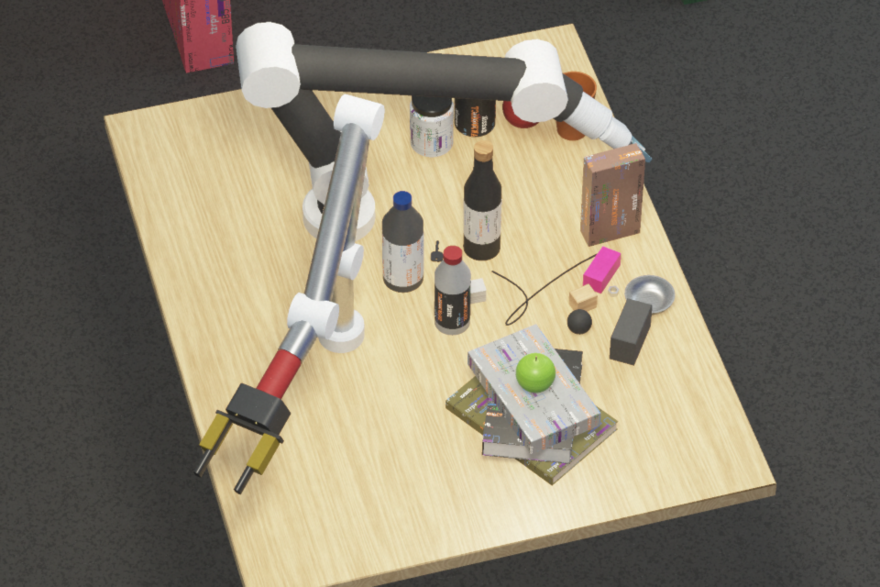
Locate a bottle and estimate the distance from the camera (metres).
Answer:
(482,206), 5.195 metres

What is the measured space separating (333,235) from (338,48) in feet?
1.240

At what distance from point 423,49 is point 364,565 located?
73.36 inches

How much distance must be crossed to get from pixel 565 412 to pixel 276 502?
1.487 feet

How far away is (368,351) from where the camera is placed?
5.166 meters

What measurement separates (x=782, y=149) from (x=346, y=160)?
166.3cm

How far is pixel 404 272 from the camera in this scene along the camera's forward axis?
17.095 feet

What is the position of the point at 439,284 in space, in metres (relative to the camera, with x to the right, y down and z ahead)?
(-0.001, -0.013, 5.111)

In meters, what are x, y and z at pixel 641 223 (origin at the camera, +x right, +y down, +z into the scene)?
(0.324, -0.113, 5.346)

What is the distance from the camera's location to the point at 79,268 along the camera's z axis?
20.184 feet

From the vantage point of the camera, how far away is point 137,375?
5.982m

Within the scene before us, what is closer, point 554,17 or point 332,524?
point 332,524

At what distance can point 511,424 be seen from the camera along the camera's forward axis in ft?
16.387

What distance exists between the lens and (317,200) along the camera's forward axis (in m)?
5.307

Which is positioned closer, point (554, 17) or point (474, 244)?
point (474, 244)

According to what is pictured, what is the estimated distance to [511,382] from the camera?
5.016 metres

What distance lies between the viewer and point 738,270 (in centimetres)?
615.3

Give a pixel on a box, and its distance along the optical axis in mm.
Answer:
(612, 194), 5237 mm
